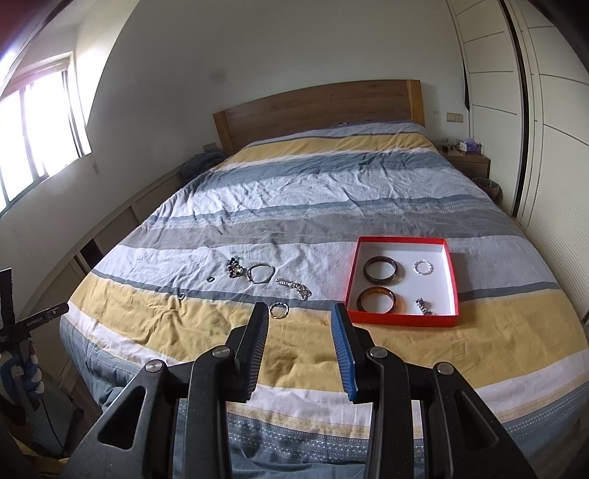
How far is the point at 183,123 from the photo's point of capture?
1.887 metres

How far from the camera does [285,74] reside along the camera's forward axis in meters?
1.500

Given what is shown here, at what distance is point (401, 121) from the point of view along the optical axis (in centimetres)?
142.3

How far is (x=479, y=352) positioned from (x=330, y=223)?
510 millimetres

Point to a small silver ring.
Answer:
(422, 266)

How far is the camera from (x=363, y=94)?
1457mm

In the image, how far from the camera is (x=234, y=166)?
1.531m

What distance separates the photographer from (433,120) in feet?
4.827

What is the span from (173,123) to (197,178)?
99.8 centimetres

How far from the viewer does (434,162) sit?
0.957m

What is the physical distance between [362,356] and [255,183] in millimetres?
1147

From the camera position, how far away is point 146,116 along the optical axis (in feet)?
4.640

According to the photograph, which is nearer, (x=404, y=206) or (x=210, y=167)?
(x=404, y=206)

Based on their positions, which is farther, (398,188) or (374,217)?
(398,188)

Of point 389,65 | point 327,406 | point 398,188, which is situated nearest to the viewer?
point 327,406

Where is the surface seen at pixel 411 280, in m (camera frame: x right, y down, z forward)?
(0.228, 0.059, 0.422)

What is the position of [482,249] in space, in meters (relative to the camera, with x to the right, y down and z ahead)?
(0.449, -0.005, 0.424)

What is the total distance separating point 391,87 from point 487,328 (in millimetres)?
1853
